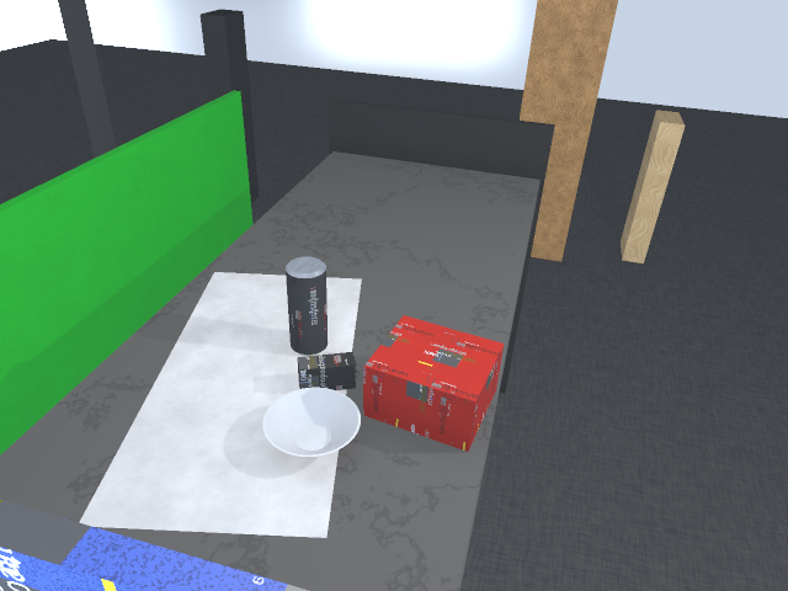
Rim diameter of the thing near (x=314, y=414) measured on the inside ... 11 cm
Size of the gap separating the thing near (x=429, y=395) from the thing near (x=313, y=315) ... 11 cm
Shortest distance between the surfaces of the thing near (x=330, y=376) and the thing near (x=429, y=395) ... 3 cm
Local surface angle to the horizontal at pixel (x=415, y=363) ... 0°
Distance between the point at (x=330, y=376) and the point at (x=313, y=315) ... 9 cm
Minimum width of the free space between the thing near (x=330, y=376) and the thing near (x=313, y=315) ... 5 cm
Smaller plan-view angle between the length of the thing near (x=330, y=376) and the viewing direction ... 76°
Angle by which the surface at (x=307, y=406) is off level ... 40°
